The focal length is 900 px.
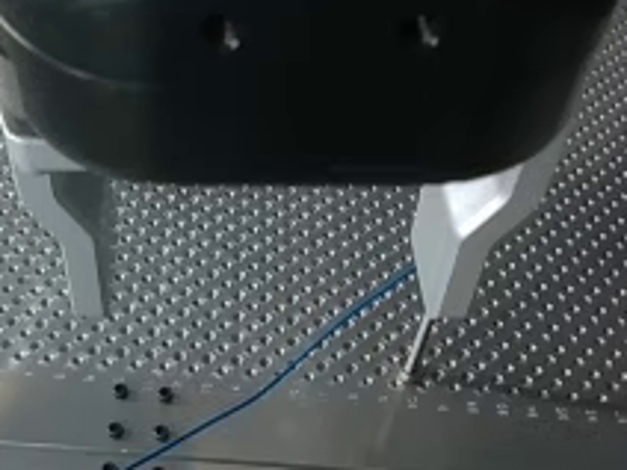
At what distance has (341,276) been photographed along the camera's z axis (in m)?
0.691

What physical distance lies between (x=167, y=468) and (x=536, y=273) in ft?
1.092

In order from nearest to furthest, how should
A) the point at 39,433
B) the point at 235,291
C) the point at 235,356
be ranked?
the point at 39,433, the point at 235,356, the point at 235,291

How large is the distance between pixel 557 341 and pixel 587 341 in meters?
0.022

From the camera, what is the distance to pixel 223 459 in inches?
22.19

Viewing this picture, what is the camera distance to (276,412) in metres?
0.595

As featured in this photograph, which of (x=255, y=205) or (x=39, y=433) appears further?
(x=255, y=205)

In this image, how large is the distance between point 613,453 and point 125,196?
0.403m

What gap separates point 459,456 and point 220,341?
0.580 ft

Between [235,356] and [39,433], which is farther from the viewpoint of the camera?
[235,356]

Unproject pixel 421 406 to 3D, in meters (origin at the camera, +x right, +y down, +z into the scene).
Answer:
(0.072, 0.116, 0.616)

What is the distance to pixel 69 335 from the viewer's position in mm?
614

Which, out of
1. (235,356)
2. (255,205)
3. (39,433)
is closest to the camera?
(39,433)

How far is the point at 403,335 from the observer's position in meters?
0.658

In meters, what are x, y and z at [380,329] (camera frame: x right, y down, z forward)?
(0.048, 0.069, 0.659)

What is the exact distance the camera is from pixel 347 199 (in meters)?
0.754

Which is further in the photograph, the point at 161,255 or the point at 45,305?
the point at 161,255

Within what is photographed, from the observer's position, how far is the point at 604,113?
88.5cm

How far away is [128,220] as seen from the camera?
0.702 meters

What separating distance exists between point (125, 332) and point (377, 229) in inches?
8.88

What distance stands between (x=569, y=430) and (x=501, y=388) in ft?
0.163

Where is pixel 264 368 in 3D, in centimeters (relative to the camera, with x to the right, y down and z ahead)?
(-3.4, 9.2, 62.0)

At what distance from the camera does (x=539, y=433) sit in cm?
61.5
